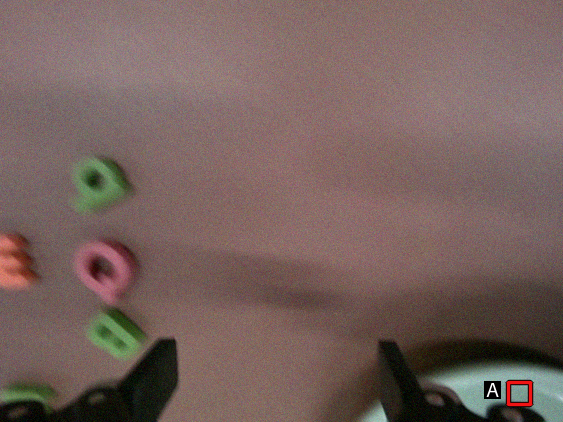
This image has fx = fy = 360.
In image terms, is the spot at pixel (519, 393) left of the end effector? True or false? False.
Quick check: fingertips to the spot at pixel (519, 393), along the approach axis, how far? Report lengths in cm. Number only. 4.9
